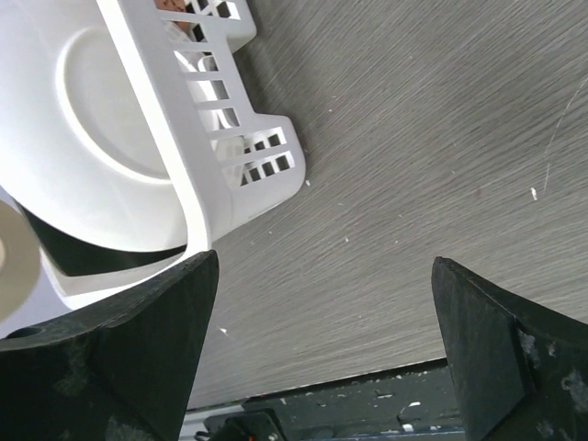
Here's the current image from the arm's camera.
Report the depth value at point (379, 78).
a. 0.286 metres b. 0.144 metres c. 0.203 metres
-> a.
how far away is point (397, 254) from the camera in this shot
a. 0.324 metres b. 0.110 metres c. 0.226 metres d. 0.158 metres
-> a.
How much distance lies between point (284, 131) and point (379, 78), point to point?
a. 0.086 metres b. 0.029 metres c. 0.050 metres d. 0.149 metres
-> a.
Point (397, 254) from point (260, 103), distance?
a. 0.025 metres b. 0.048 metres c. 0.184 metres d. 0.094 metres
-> c.
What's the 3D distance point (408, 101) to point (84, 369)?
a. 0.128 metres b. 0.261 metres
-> b.
